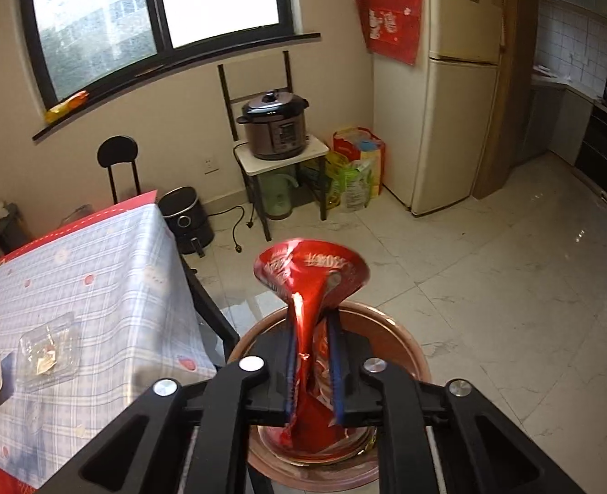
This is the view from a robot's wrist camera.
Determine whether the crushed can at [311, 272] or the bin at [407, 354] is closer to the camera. crushed can
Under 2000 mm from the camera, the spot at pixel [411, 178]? yes
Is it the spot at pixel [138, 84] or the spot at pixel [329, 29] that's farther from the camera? spot at pixel [329, 29]
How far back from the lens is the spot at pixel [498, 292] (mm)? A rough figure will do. 1069
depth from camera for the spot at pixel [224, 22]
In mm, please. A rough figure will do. 1052
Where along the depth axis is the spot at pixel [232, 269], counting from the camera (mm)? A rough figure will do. 1336
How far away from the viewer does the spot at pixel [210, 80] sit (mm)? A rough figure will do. 1123
